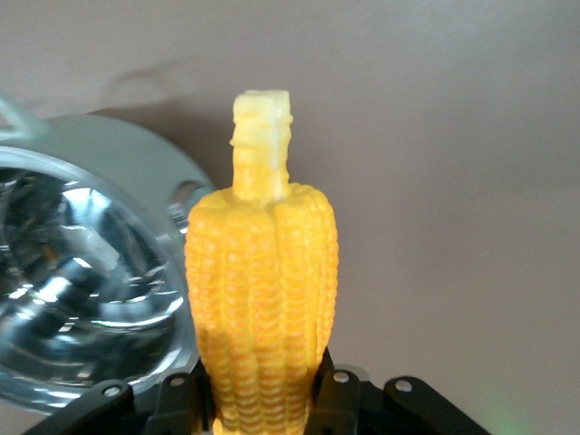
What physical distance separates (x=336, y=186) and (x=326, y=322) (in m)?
0.244

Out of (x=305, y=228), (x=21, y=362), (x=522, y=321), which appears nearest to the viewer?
(x=305, y=228)

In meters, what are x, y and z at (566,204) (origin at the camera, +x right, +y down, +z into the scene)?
(0.275, -0.015, 0.348)

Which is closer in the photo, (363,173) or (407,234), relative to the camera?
(363,173)

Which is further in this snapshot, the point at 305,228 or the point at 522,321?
the point at 522,321

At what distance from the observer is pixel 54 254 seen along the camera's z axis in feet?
1.121

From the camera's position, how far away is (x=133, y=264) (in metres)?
0.334

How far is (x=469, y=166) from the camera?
0.337 metres

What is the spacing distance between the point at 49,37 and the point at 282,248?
1.115 feet

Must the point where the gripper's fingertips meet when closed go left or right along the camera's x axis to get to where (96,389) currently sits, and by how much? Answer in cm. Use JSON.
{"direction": "left", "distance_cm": 5.1}

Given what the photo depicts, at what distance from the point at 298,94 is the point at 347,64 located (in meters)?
0.049

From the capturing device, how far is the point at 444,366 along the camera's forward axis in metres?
0.440

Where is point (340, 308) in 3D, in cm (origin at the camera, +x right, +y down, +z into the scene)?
(5.6, 10.5, 41.1)

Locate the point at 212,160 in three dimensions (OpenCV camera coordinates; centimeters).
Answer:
(-7.8, -5.7, 34.5)

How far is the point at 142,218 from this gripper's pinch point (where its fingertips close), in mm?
124

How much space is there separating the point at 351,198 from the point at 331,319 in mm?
245

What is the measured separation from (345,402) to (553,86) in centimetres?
34.1

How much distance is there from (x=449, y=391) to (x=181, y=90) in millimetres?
484

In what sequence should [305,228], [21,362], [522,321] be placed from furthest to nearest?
[522,321] → [21,362] → [305,228]

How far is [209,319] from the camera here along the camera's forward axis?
4.28 inches

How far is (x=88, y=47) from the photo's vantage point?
30.8 cm

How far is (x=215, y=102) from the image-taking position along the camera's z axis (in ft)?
1.060

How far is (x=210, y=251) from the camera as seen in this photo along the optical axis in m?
0.101

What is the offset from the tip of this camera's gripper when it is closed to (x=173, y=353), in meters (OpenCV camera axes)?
(-0.085, 0.049, 0.117)

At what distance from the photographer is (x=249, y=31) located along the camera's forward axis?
29.8 centimetres

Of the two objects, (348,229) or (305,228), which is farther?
(348,229)

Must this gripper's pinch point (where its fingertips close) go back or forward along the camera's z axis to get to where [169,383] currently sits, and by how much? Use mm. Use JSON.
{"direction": "back", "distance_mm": 50}
